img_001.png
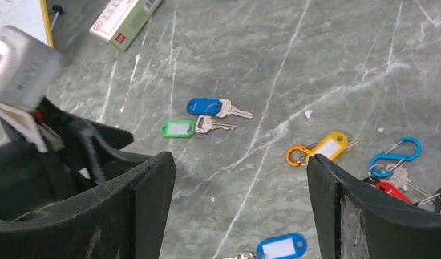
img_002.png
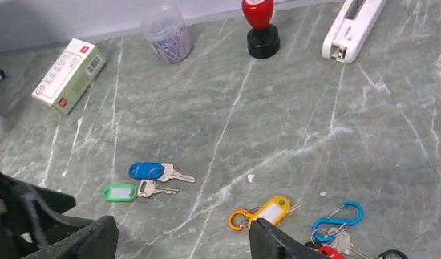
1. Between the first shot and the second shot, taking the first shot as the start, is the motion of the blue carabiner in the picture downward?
Yes
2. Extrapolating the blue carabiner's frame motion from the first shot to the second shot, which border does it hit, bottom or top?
Bottom
